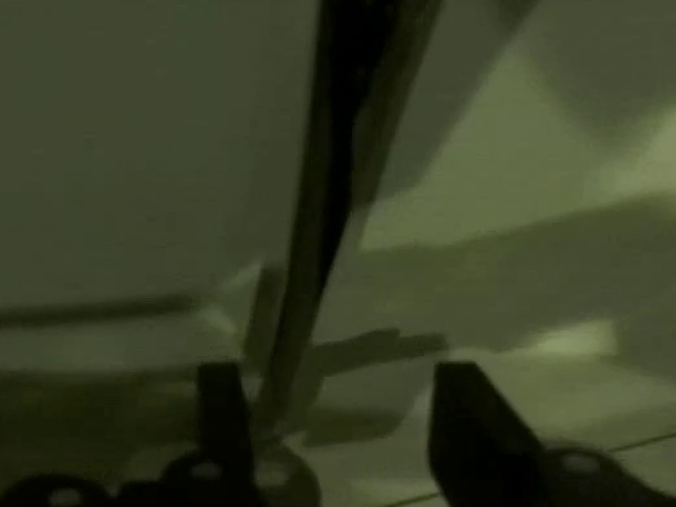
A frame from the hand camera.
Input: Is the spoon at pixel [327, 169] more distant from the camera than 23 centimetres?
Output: No.
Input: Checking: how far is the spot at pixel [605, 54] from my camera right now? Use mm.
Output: 142 millimetres.
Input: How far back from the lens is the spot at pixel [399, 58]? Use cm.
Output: 12.8 centimetres.
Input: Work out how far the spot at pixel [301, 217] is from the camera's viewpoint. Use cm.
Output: 14.9 centimetres.
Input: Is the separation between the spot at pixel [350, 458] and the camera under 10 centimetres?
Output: No.
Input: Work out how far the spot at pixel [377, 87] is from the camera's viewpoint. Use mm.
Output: 131 millimetres.
